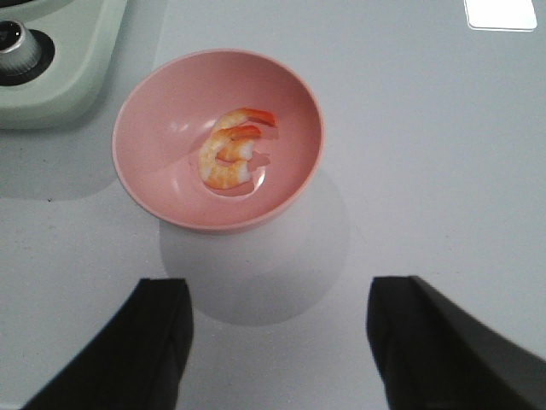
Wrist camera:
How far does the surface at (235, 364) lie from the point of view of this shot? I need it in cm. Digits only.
26.8

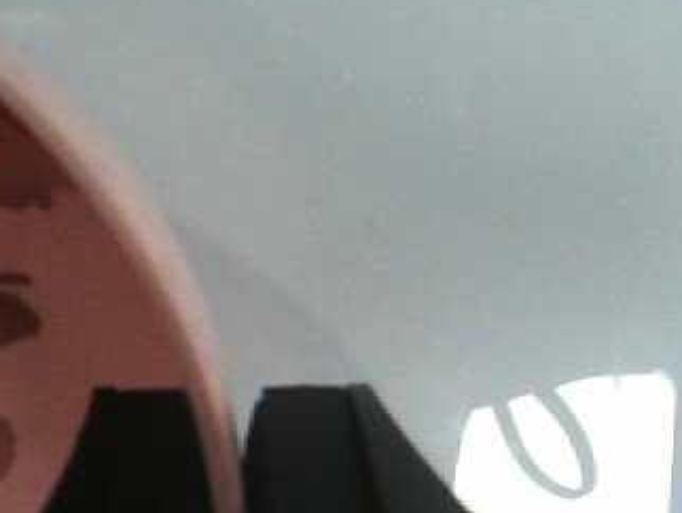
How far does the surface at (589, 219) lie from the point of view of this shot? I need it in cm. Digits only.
18.6

